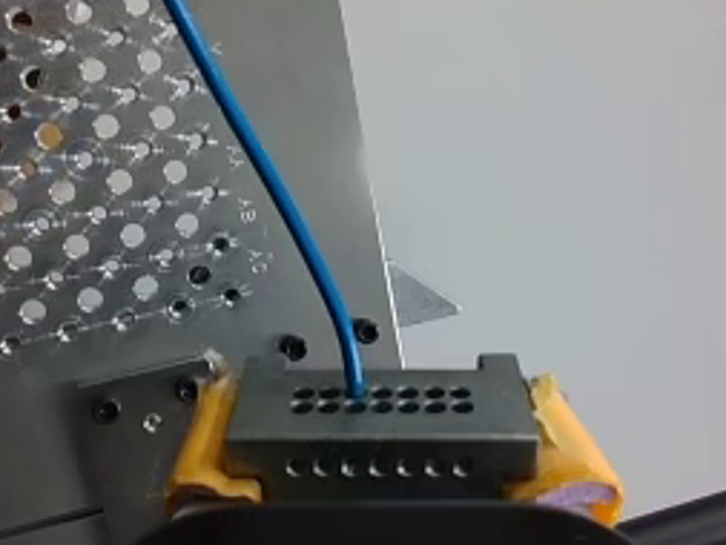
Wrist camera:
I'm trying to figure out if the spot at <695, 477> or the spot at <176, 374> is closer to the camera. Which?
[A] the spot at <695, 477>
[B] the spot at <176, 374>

[B]

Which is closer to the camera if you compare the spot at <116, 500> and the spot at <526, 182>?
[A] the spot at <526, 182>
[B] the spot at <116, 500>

[B]

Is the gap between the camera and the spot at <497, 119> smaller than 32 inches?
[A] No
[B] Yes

[B]

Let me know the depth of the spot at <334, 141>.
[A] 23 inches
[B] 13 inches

[B]

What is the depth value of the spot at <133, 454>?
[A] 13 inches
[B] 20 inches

[A]

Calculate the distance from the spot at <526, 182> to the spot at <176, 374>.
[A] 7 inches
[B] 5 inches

[A]

